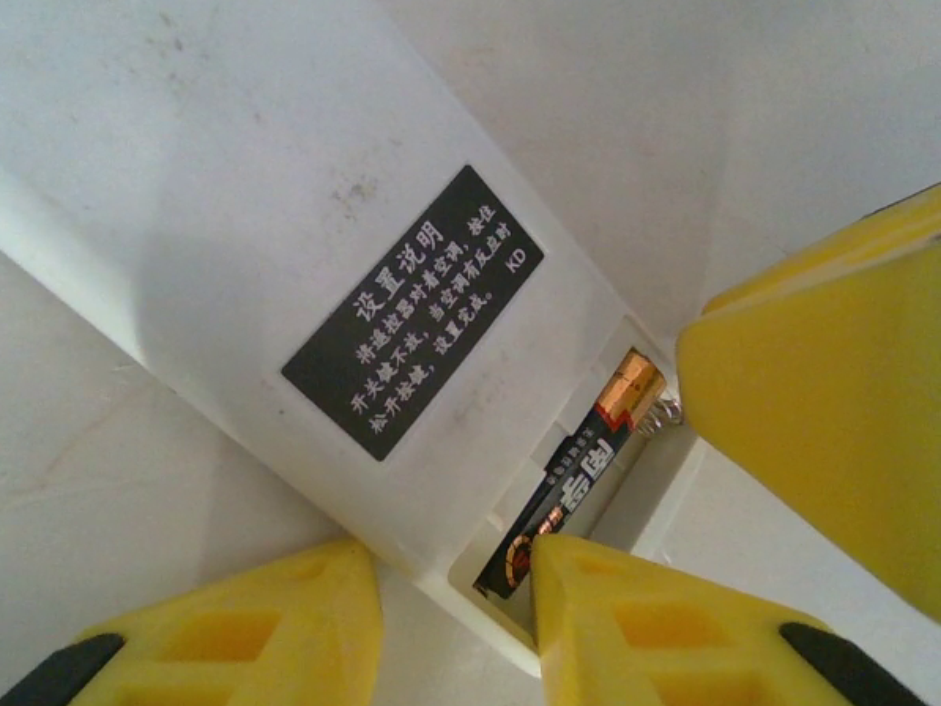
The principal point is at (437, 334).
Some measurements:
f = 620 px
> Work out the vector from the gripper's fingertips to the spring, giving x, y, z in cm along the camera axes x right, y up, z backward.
[3.8, 2.2, -1.3]
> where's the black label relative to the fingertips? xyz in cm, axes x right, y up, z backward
[-0.5, 3.8, 1.5]
